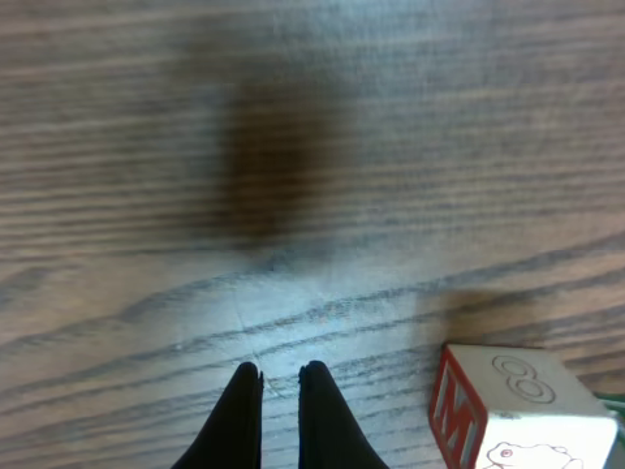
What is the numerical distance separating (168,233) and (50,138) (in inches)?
1.52

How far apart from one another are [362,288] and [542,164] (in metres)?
0.056

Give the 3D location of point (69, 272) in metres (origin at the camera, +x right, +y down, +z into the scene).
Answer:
(-0.070, 0.011, 0.115)

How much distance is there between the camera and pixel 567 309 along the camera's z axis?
128mm

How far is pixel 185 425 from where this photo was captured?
135 mm

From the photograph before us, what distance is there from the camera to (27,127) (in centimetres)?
10.1

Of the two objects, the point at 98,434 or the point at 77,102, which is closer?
the point at 77,102

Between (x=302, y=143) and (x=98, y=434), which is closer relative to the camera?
(x=302, y=143)

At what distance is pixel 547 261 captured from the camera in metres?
0.122

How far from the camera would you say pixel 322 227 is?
0.115 metres

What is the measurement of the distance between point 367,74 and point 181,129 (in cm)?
4.8

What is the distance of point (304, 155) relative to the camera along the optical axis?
108mm

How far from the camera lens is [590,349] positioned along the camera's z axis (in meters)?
0.133

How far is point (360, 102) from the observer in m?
0.105

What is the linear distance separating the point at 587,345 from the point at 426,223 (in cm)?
6.5

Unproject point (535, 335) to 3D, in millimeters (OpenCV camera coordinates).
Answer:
(66, 30, 130)

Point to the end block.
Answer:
[514,411]
